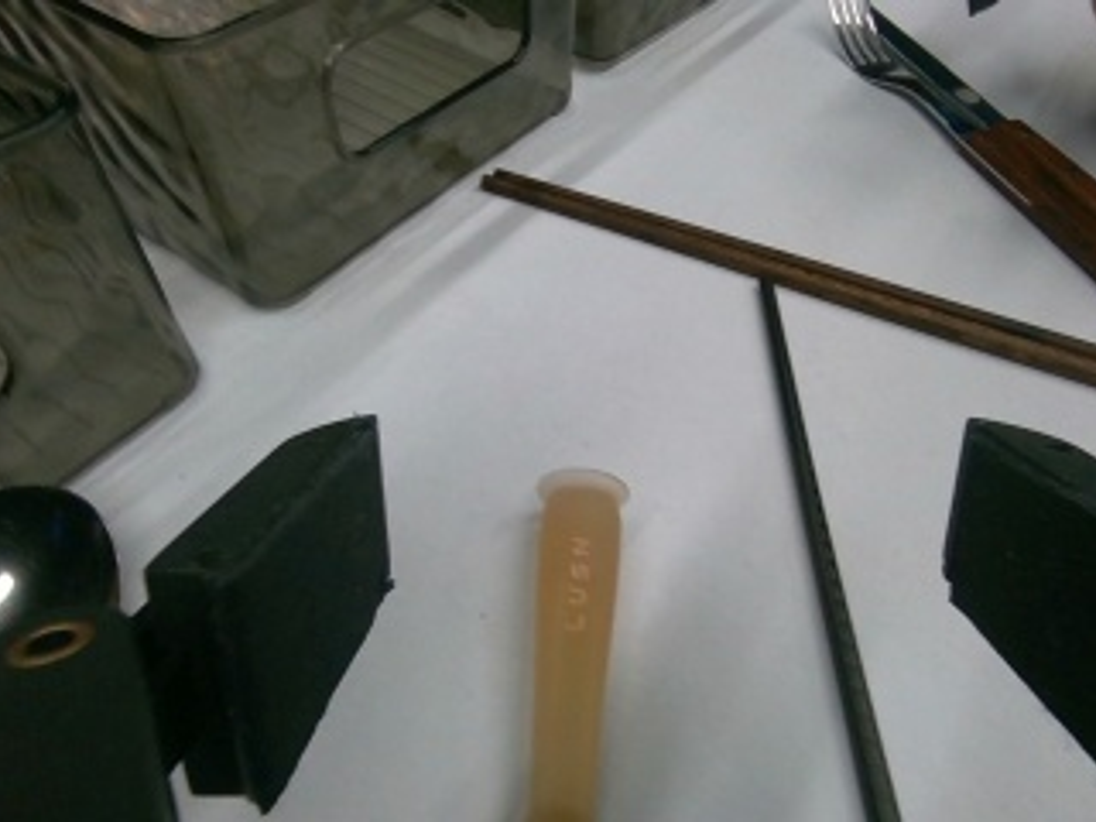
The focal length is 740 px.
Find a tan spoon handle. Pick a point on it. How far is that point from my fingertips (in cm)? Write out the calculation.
Where the fingertips would meet: at (670, 453), depth ≈ 11.2 cm
Tan spoon handle: at (573, 631), depth ≈ 14.4 cm
Forward = object depth - fingertip depth = 14.4 - 11.2 = 3.2 cm
Right of the fingertips ≈ -1.6 cm
Down from the fingertips ≈ 3.7 cm
Total distance = √(forward² + right² + down²) = √(3.2² + (-1.6)² + 3.7²) = 5.1 cm
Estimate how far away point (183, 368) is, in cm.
18.3
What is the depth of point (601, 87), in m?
0.295
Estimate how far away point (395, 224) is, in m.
0.234
